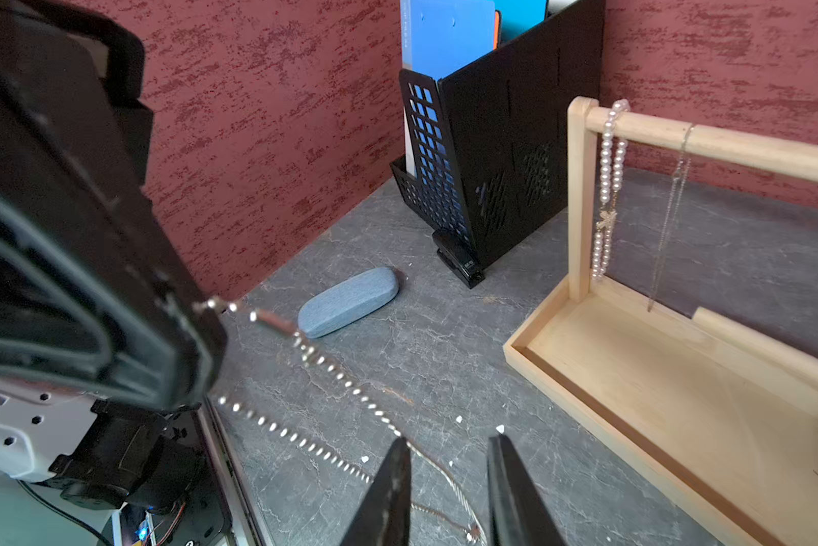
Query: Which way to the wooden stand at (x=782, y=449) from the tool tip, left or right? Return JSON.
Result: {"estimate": "right"}
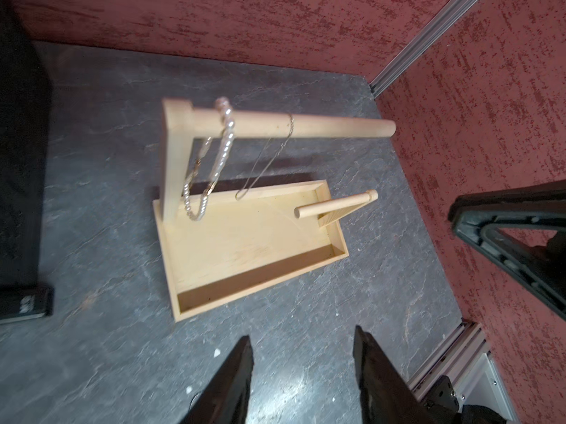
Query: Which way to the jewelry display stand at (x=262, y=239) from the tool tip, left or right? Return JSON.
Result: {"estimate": "left"}
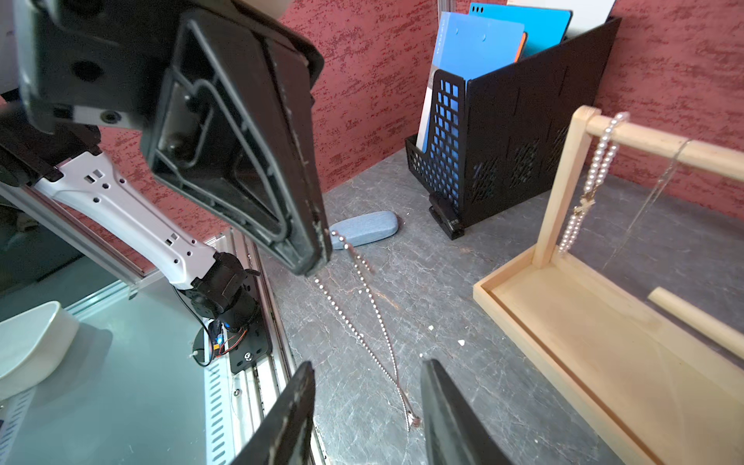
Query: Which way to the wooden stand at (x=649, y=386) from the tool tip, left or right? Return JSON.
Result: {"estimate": "right"}
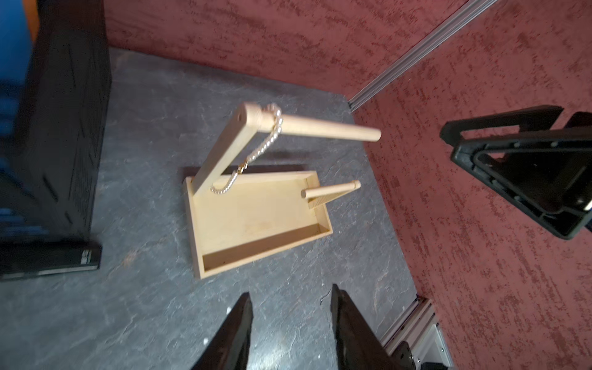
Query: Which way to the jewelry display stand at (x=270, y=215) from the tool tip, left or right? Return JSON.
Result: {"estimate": "left"}
